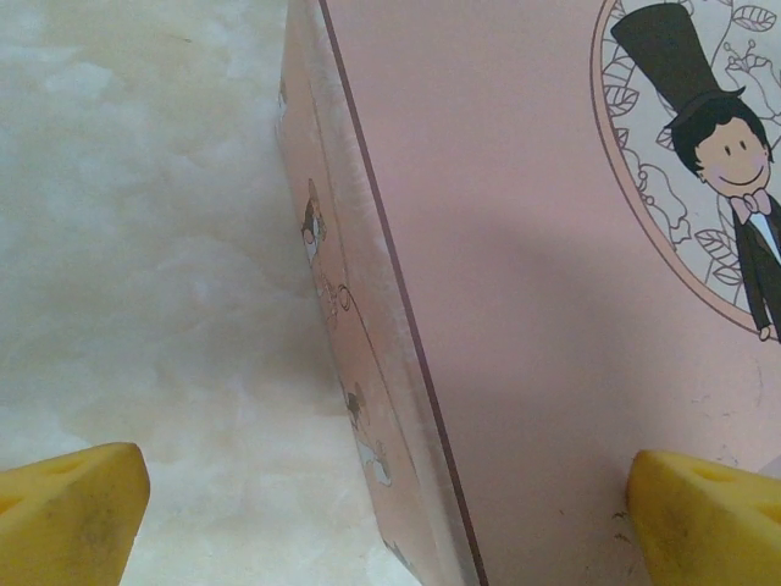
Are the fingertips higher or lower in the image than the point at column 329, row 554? In the image, the fingertips appear higher than the point at column 329, row 554.
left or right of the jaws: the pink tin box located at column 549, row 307 Right, judging by the image.
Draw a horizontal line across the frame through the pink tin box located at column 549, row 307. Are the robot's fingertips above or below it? The robot's fingertips appear below the pink tin box located at column 549, row 307 in the frame.
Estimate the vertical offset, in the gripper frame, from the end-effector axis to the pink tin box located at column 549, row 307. You'd move 2.9 cm up.
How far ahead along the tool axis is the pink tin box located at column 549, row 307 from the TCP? About 1.4 cm.
